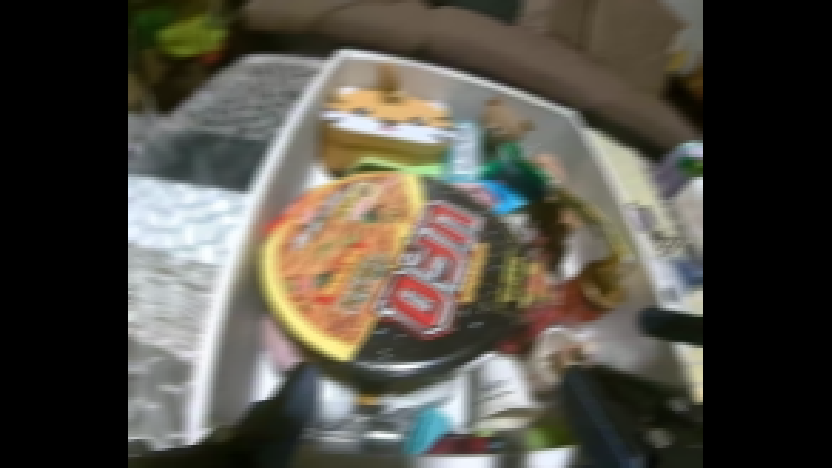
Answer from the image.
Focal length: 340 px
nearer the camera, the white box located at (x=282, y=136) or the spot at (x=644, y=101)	white box located at (x=282, y=136)
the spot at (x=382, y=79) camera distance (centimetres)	37.6
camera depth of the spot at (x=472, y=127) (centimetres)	38.3
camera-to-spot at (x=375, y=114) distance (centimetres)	33.7
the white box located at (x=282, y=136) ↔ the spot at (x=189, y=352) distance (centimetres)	18.0
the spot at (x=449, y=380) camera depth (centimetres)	20.2
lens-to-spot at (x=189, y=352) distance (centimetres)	21.3
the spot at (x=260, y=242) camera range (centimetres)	19.4
